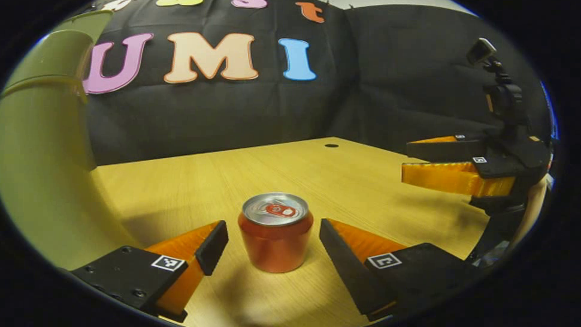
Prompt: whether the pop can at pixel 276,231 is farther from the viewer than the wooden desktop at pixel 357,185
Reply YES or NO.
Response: NO

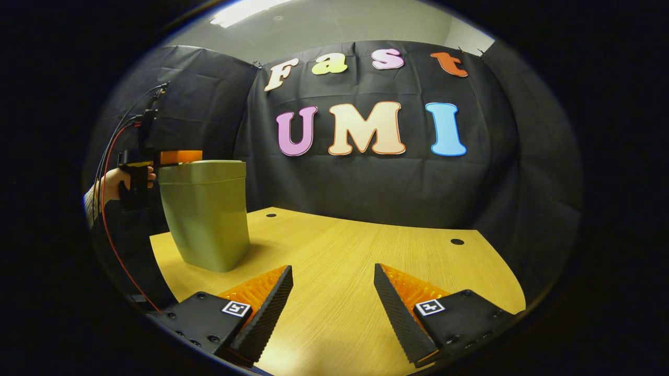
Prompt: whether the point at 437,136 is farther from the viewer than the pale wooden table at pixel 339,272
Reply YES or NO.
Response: YES

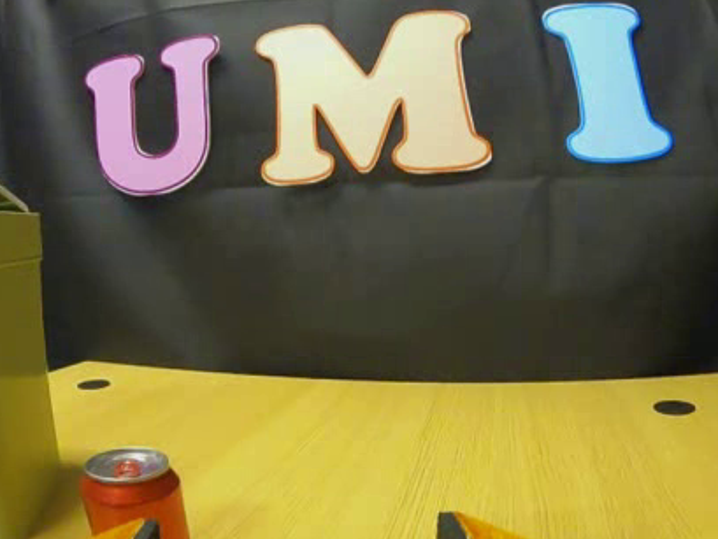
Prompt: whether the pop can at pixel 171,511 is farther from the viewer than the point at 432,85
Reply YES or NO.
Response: NO

